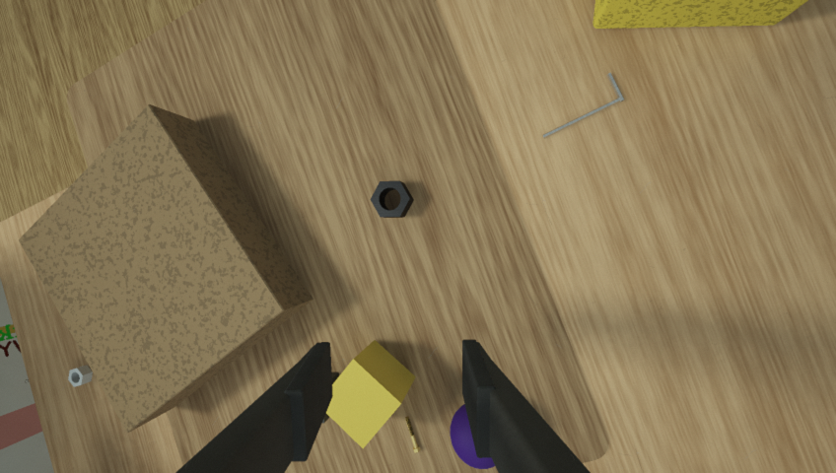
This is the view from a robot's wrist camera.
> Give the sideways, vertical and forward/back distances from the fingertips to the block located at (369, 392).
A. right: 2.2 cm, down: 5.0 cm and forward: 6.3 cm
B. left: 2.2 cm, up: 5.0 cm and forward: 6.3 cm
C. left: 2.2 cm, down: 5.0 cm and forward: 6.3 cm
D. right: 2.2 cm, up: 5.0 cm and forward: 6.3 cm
C. left: 2.2 cm, down: 5.0 cm and forward: 6.3 cm
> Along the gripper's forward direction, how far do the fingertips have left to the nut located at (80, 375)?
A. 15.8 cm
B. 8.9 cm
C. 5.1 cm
A. 15.8 cm
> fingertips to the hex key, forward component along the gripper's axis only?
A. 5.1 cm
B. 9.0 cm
B. 9.0 cm
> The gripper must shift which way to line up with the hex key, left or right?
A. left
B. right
B. right
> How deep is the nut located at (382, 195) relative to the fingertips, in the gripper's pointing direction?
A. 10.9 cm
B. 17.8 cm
A. 10.9 cm
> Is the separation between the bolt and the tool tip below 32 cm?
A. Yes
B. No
A. Yes
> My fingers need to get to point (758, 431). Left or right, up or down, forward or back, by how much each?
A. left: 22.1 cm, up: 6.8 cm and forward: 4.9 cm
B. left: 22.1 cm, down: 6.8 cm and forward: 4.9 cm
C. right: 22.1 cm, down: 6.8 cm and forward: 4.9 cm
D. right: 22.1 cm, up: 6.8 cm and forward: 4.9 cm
C. right: 22.1 cm, down: 6.8 cm and forward: 4.9 cm
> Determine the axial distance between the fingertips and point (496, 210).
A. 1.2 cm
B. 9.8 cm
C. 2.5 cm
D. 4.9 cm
B. 9.8 cm
